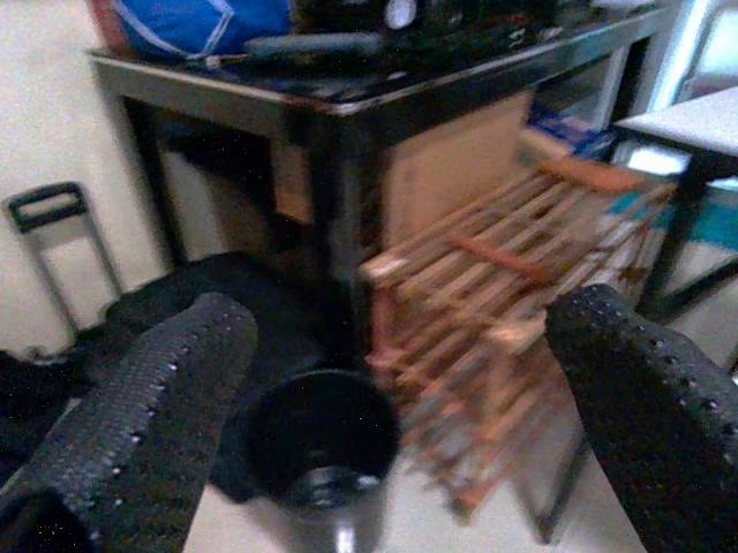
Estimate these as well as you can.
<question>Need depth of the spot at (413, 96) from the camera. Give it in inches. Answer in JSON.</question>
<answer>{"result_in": 23}</answer>
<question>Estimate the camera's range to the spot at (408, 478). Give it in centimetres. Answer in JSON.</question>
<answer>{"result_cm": 85}</answer>
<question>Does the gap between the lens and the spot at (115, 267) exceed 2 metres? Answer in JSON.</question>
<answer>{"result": false}</answer>
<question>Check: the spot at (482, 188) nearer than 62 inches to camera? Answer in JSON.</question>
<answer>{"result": true}</answer>
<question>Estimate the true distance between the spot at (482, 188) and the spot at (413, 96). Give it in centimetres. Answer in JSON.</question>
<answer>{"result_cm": 38}</answer>
